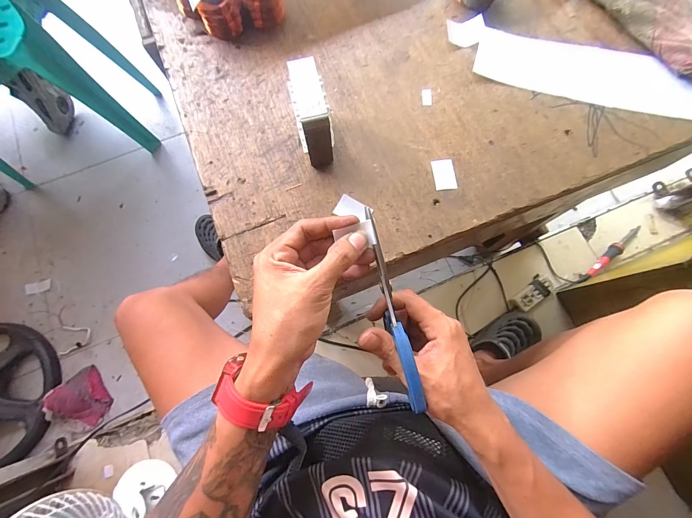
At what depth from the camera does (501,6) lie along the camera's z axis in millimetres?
401

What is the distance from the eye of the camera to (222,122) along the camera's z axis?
0.36 metres

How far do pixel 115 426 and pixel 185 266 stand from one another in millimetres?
467

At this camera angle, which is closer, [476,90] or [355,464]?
[355,464]

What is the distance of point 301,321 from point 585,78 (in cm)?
43.4

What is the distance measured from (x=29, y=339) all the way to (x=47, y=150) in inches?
25.97

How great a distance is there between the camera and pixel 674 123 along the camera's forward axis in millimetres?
353

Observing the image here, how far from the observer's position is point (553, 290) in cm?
77.9

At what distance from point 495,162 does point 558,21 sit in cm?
22.2

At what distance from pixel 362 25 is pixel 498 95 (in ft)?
0.63

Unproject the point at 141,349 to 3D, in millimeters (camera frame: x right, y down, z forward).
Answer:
(-290, 129, 442)

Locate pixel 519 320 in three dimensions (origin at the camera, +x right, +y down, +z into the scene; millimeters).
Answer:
(397, 142, 712)

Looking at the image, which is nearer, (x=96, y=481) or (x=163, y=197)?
(x=96, y=481)

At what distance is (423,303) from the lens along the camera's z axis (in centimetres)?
28.5

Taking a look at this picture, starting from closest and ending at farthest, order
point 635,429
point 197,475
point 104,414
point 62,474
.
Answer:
point 197,475 < point 635,429 < point 62,474 < point 104,414

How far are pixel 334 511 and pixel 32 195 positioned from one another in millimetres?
1335

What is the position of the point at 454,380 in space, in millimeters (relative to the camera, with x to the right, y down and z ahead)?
(91, 102, 260)

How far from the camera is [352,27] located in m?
0.40

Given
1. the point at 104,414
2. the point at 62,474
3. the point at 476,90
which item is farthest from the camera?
the point at 104,414

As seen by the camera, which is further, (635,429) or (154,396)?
(154,396)

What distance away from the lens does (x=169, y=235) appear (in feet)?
3.33

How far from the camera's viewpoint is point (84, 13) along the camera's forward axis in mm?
1527

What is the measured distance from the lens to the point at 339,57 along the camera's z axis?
38.4cm
